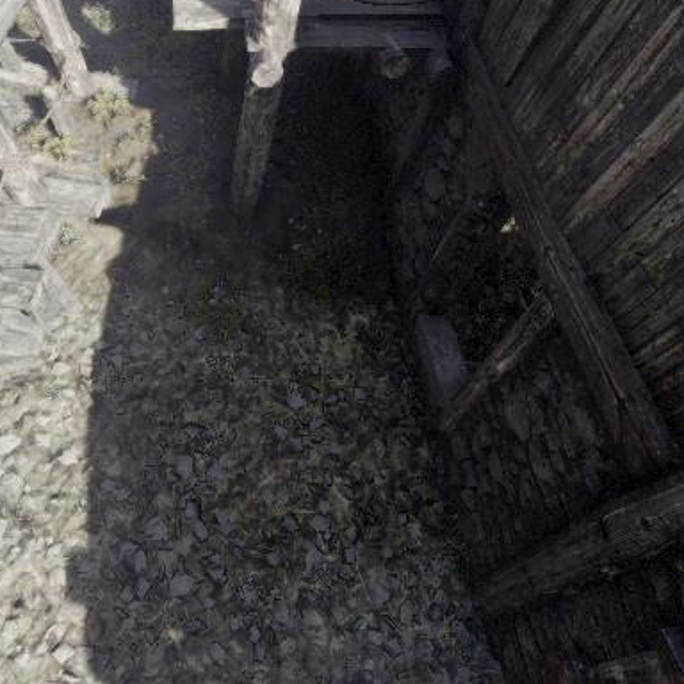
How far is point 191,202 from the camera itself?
775 centimetres

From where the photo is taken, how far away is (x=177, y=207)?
7.69 metres

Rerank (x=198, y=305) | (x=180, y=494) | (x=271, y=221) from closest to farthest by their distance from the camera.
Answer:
(x=180, y=494) → (x=198, y=305) → (x=271, y=221)

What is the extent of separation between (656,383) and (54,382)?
639 centimetres

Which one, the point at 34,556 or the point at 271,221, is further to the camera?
the point at 271,221

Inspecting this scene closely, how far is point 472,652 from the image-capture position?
694 cm

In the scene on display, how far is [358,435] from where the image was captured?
7.62m

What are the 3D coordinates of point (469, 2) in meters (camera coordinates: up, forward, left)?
(3.50, 5.52, -1.31)

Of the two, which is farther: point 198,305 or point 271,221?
point 271,221

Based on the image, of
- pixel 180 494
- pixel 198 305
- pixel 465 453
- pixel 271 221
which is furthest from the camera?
pixel 271 221

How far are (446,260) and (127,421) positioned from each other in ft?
14.1

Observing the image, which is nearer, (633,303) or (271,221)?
(633,303)

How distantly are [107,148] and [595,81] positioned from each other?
6.47 meters

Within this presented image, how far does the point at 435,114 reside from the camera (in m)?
6.58

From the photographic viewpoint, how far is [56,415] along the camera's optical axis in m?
6.86

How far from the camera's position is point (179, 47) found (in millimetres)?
9019

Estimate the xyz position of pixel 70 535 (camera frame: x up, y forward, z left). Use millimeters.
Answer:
(-2089, 6480, 3025)

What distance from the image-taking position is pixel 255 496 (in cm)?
704

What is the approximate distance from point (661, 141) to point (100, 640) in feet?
22.4

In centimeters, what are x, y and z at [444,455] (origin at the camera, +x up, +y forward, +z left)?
(-125, 697, -115)

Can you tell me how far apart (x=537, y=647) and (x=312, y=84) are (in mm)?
7884

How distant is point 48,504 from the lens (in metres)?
6.54

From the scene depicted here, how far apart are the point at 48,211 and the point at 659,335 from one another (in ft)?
22.3
